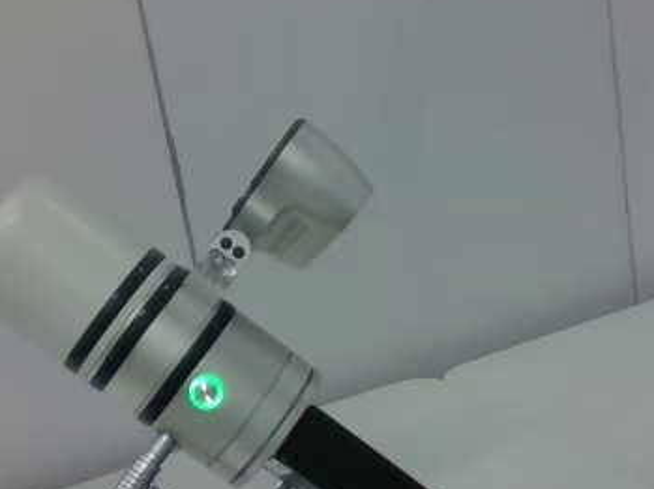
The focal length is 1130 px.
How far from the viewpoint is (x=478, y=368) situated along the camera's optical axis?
88.2 cm

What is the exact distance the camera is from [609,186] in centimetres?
94.0

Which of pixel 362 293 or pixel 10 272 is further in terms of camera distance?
pixel 362 293

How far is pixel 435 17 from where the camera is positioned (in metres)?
0.852

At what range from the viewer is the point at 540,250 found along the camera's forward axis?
0.926m

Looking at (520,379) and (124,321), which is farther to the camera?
(520,379)

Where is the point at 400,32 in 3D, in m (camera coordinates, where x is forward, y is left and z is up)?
(0.843, -0.054, 0.155)

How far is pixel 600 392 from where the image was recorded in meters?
0.793

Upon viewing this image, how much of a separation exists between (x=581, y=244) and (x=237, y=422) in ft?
1.825

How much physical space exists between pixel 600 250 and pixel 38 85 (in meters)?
0.473

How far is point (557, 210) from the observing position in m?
0.925

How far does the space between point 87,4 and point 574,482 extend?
17.10 inches

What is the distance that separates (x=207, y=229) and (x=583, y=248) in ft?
1.066

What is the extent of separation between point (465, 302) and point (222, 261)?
1.501 ft

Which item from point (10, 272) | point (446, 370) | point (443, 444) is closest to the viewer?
point (10, 272)

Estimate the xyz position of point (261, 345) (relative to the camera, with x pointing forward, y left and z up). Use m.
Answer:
(0.460, 0.027, -0.041)

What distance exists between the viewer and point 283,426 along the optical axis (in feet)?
1.488

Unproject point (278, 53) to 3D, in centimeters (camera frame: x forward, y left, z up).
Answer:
(81.2, 3.4, 13.5)

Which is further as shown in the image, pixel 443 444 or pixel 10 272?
pixel 443 444

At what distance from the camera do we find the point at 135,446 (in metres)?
0.826

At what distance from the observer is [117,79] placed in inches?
30.45

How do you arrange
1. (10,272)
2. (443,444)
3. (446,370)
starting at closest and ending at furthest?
1. (10,272)
2. (443,444)
3. (446,370)

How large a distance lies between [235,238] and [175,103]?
12.83 inches
